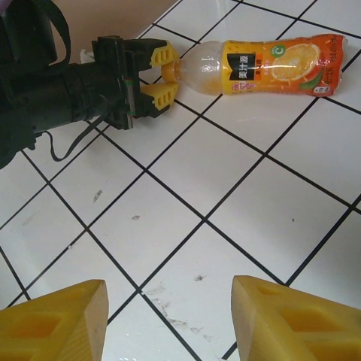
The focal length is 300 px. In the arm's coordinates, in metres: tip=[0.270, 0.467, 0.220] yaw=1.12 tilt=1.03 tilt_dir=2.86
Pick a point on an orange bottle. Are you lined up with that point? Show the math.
Orange bottle: pixel (274, 63)
Where the gripper would land if lowered straight down: (231, 337)
Gap right in the picture: about 0.085 m
Gap up in the picture: about 0.254 m
Picture right, in the arm's axes = (cos(yaw), sin(yaw)) = (cos(1.12), sin(1.12)) = (0.436, 0.900)
Picture up, in the arm's axes = (-sin(yaw), cos(yaw)) = (-0.900, 0.436)
Move = gap right * picture right + gap up * picture up = 0.085 * (0.436, 0.900) + 0.254 * (-0.900, 0.436) = (-0.192, 0.187) m
Goal = tip + move = (0.270, 0.467) + (-0.192, 0.187) = (0.078, 0.654) m
Distance to move = sqrt((-0.192)^2 + 0.187^2) = 0.268 m
Lined up (within 0.02 m)? 0.268 >= 0.02, so no
